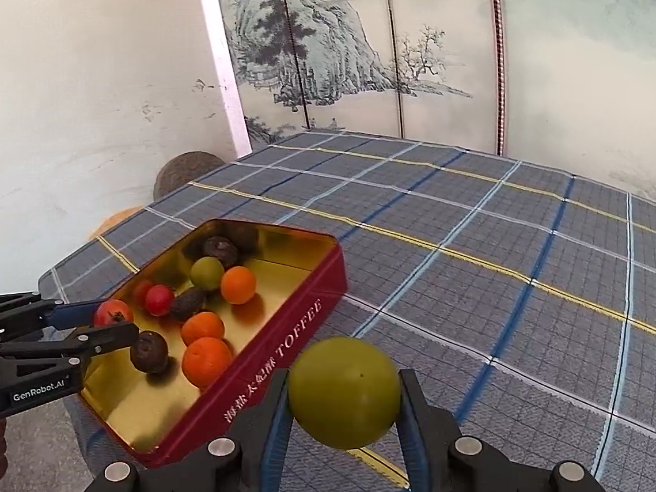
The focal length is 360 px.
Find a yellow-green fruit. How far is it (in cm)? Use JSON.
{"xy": [342, 384], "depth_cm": 10.1}
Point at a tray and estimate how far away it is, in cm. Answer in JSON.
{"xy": [160, 418], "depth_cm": 23.7}
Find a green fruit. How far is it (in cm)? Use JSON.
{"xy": [208, 269], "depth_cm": 33.5}
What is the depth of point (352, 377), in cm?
10.1
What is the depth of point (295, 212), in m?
0.473
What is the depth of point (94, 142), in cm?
126.7
